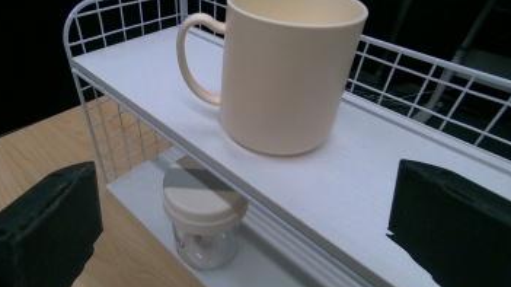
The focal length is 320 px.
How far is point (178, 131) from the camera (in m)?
0.236
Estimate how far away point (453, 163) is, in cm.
22.2
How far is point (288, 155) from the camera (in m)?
0.219
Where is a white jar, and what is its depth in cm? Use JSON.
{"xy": [204, 207], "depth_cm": 27.0}
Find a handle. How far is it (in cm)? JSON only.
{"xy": [203, 19], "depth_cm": 19.2}
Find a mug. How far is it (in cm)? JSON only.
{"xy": [290, 29], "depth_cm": 15.7}
